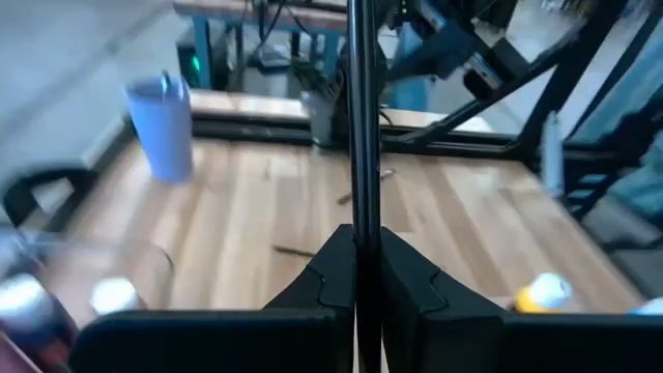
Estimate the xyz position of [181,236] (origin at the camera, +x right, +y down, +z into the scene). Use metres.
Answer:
(-0.189, 0.059, 0.415)

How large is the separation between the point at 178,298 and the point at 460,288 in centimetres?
35.5

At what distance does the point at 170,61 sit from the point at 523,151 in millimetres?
3131

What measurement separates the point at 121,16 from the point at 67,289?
4494 millimetres

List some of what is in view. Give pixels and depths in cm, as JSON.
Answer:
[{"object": "paintbrush", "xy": [361, 114], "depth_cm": 8.2}]

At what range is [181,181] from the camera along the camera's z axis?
49.2cm

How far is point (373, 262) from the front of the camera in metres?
0.09

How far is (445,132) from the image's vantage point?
24.14 inches

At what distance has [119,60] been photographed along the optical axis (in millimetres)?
2867

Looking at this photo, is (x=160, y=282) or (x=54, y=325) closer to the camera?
(x=54, y=325)

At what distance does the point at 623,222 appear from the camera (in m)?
1.98

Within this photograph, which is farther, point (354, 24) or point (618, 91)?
point (618, 91)

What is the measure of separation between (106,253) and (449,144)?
581 mm

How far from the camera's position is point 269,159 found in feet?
1.86

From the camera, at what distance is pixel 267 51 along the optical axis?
8.775 feet

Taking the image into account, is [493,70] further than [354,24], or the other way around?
[493,70]

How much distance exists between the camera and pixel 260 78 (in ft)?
8.36

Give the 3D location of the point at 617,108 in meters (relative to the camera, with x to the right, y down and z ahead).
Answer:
(1.753, -0.500, 2.047)
